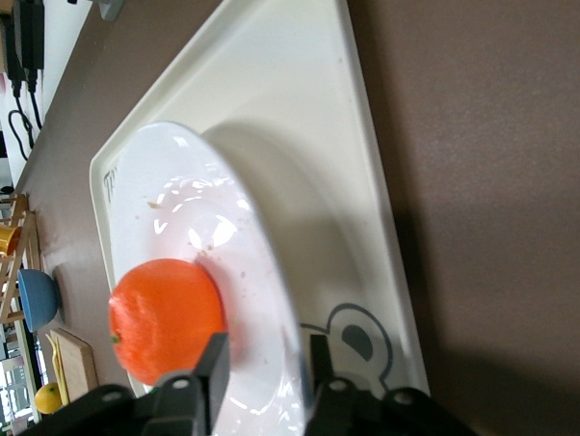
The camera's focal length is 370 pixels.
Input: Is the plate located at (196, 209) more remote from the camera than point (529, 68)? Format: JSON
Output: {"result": true}
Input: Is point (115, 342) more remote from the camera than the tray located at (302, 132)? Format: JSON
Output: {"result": true}
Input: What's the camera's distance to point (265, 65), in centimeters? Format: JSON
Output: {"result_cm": 18.7}
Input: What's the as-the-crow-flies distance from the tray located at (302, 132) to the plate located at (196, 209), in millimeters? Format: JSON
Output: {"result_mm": 97}
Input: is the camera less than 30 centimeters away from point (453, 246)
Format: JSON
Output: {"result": true}
